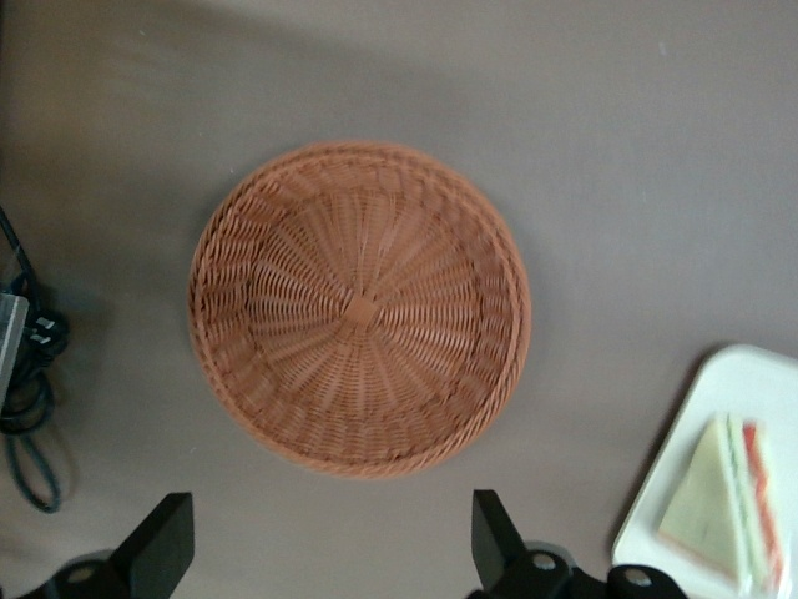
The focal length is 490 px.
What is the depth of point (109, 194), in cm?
45.3
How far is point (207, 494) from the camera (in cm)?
51.6
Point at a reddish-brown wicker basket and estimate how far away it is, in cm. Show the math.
Pixel: (358, 293)
Opposite edges: (190, 310), (530, 310)
Size in pixels = 530 - 190 = 340 px
Physical size ≈ 28.9 cm
Depth = focal length · physical size / size in pixels = 490 · 28.9 / 340 = 41.6 cm
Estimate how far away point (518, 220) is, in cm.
43.6
